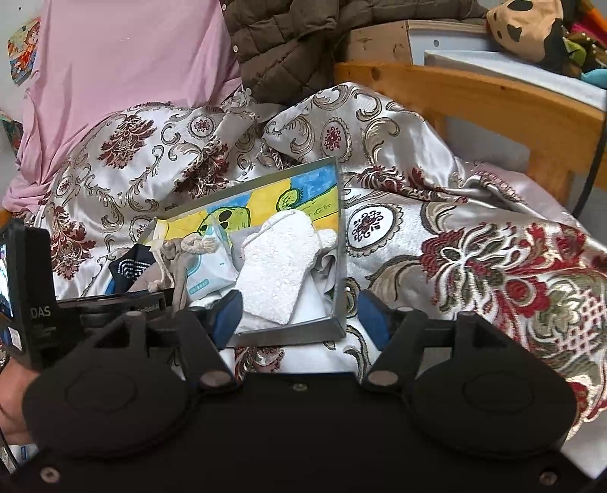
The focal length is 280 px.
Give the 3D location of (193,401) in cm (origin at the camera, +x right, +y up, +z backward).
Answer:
(-2.3, -3.5, -4.8)

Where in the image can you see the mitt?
(276, 269)

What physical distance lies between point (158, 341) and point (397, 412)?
0.069m

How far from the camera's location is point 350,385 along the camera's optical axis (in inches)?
2.20

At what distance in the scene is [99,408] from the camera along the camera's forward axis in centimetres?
3.8

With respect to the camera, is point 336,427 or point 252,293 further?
point 252,293

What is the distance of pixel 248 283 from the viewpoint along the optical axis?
22.0 cm

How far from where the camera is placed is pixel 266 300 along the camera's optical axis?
215 mm

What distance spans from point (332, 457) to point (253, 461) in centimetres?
1.3

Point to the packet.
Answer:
(206, 270)

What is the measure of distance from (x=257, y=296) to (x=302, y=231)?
7.3 cm

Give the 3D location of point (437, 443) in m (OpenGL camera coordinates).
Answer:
(0.024, -0.038, -0.036)

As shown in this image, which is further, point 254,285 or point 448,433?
point 254,285

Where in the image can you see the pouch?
[178,265]

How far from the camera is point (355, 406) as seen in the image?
4.9cm

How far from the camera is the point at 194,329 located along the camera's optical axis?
3.10 inches

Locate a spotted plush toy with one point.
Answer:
(527,26)

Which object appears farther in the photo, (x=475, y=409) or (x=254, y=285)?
(x=254, y=285)

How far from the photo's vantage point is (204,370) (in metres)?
0.059

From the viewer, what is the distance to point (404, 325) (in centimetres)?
8.2

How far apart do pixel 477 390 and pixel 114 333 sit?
102 mm
